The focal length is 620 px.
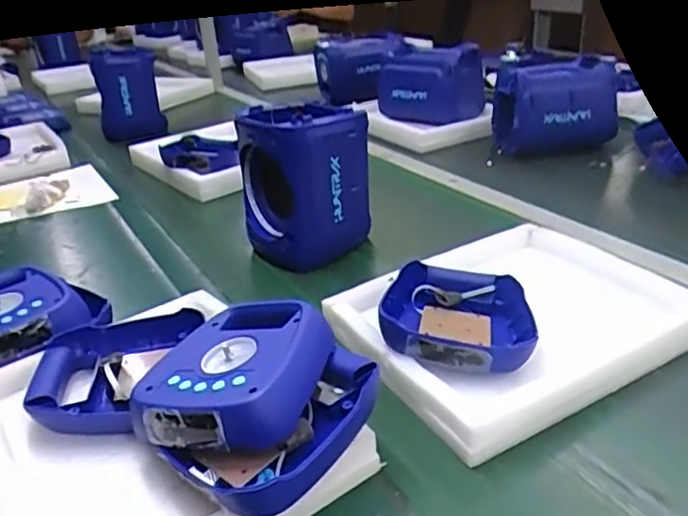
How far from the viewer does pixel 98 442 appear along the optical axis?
1.935 feet

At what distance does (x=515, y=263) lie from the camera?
0.907 meters

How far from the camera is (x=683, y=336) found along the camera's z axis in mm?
675

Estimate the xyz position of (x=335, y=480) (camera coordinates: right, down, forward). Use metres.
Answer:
(-0.007, 0.188, 0.524)

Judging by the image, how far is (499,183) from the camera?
1.499m

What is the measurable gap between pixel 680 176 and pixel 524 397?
0.800 meters

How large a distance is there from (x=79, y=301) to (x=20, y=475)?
22.2 cm

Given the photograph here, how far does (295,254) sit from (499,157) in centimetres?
68.9

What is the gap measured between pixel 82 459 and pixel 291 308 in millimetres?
237

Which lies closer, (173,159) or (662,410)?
(662,410)

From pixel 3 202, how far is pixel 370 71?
1.182 metres

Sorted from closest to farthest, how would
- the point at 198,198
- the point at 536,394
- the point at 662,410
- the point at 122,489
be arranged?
the point at 122,489
the point at 536,394
the point at 662,410
the point at 198,198

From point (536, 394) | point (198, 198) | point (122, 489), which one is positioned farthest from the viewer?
point (198, 198)

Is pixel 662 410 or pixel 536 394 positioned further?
pixel 662 410

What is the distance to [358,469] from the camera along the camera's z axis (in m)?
0.537

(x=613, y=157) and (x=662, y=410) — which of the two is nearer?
(x=662, y=410)

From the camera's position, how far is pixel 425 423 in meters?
0.605

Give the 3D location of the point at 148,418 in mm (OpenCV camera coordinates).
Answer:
(-159, 130, 505)

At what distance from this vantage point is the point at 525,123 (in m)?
1.369

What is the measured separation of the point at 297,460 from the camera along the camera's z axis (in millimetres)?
491

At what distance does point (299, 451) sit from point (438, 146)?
1.160 m

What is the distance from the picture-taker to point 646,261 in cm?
90.2

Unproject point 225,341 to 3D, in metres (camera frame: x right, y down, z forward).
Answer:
(-0.109, 0.077, 0.575)
